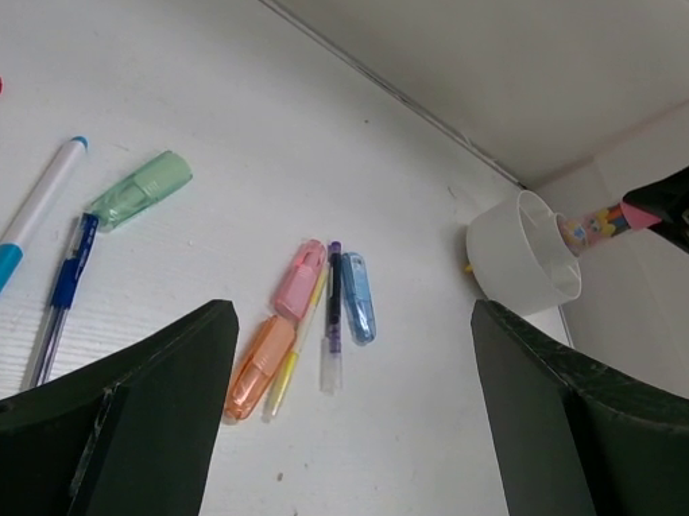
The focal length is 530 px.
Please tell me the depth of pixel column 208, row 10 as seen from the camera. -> 20.1 in
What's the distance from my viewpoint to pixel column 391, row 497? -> 16.4 in
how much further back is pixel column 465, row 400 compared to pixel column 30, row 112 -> 8.1 in
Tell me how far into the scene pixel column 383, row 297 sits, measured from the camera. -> 20.3 in
